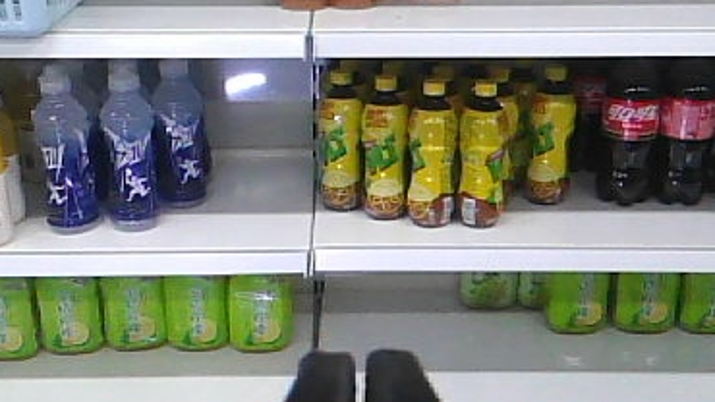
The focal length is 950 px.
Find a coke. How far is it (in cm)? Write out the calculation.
Position in the image: (629, 107)
Endpoints: (602, 130), (656, 133)
Apparent span = √((656 − 602)² + (133 − 130)²) = 54 px
Physical span ≈ 7.5 cm
Depth = focal length × physical span ÷ apparent span = 950 × 7.5 ÷ 54 = 131.9 cm
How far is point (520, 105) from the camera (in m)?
1.381
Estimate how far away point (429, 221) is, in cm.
133.3
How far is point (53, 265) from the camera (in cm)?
127.8
